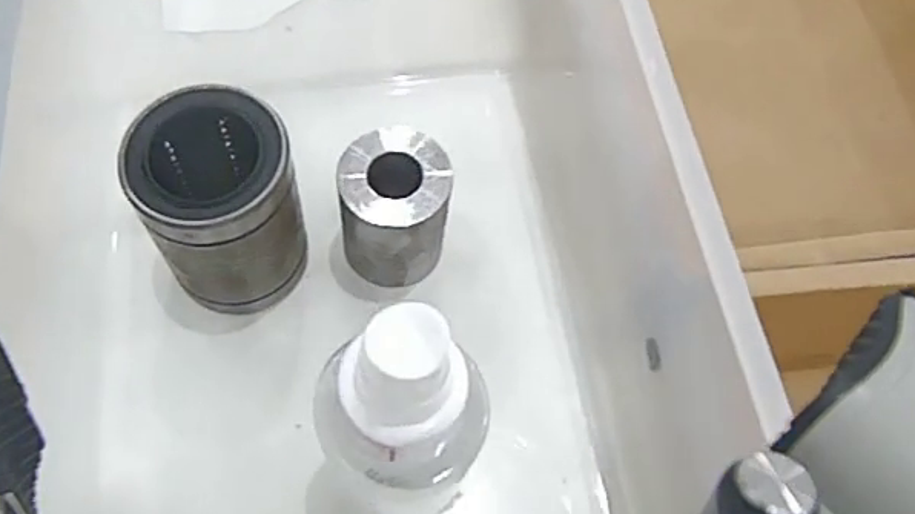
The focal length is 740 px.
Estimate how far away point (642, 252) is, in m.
0.212
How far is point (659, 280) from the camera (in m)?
0.203
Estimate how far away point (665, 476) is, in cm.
21.0
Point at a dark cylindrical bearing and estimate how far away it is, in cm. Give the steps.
Pixel: (206, 161)
Edges: (190, 87), (232, 312)
Apparent span = sqrt((232 - 190)^2 + (312 - 87)^2) = 229 px
True span: about 7.7 cm
Depth = focal length * true span / apparent span = 740 * 7.7 / 229 = 24.9 cm
